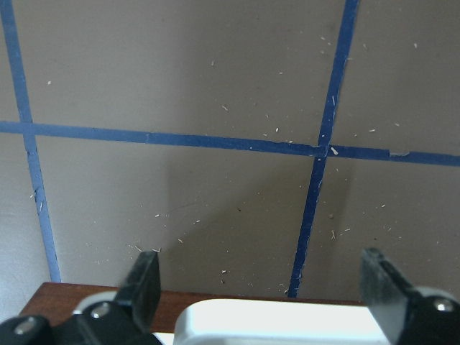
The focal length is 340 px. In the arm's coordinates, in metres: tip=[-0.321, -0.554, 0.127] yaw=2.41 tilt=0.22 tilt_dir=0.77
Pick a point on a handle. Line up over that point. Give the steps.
Handle: pixel (281, 320)
Where the gripper would land: (254, 155)
Offset right in the picture ≈ 0.009 m
Offset up in the picture ≈ -0.028 m
Picture right, in the arm's axes = (cos(yaw), sin(yaw)) = (cos(2.41), sin(2.41)) = (-0.744, 0.668)
Picture up, in the arm's axes = (-sin(yaw), cos(yaw)) = (-0.668, -0.744)
Move = offset right · picture right + offset up · picture up = 0.009 · (-0.744, 0.668) + (-0.028) · (-0.668, -0.744) = (0.012, 0.027) m
New position = tip + move = (-0.321, -0.554) + (0.012, 0.027) = (-0.309, -0.527) m
Length of the move = √(0.012² + 0.027²) = 0.030 m
Already lined up (within 0.02 m)? 0.030 ≥ 0.02, so no
